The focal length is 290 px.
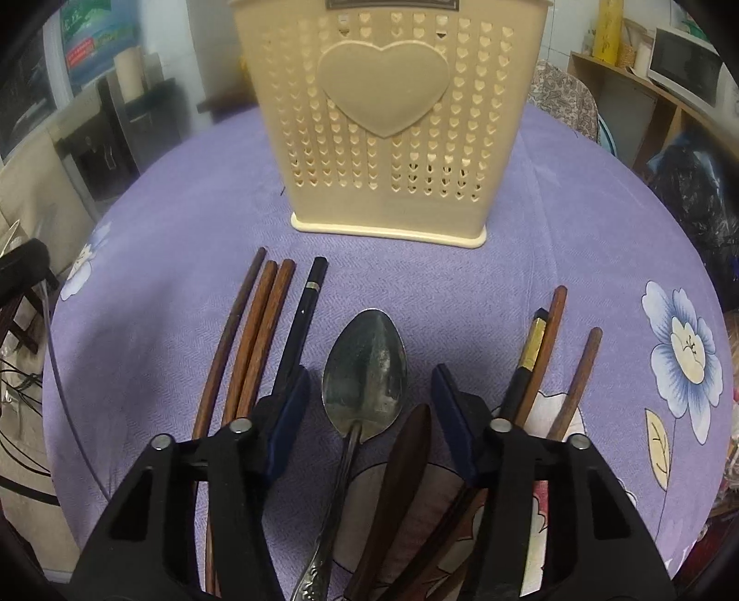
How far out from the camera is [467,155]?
0.122 metres

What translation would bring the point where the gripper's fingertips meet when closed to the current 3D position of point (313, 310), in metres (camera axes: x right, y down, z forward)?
(-0.031, -0.030, 0.018)

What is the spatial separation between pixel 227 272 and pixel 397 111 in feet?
0.449

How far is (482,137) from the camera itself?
111mm

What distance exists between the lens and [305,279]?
0.526 feet

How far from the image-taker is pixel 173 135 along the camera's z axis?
27.07 inches

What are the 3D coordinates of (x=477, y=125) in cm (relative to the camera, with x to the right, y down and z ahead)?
(4.9, -7.9, 10.7)

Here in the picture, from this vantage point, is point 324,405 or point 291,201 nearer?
point 324,405

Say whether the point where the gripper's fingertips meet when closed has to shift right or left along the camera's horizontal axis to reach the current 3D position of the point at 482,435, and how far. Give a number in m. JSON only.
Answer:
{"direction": "right", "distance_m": 0.032}

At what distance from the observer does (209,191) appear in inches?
8.90

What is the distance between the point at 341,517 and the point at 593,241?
9.84 inches

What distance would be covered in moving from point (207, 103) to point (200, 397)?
2.892 ft

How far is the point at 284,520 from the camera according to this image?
8.9 cm

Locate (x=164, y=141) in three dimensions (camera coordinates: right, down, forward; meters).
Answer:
(-0.688, -0.525, 0.654)

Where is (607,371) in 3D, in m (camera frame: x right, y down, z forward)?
(0.136, 0.042, 0.117)

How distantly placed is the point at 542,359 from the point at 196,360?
0.594 feet

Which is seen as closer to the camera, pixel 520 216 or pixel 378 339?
pixel 378 339

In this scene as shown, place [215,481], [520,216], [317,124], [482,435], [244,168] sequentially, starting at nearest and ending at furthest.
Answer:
[215,481] < [482,435] < [317,124] < [520,216] < [244,168]

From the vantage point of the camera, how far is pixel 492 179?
130 millimetres

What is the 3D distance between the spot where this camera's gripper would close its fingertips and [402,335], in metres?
0.025

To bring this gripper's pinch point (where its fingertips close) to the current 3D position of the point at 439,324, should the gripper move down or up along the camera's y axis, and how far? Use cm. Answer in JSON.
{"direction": "up", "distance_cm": 2.3}

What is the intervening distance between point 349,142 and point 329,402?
123 mm

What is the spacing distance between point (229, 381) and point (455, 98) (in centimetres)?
17.0

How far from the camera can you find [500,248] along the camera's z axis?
17.0 centimetres

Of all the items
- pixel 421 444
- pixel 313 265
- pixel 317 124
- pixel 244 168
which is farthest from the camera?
pixel 244 168

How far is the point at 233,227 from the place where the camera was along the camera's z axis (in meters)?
0.191

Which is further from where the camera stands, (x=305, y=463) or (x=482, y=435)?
(x=305, y=463)
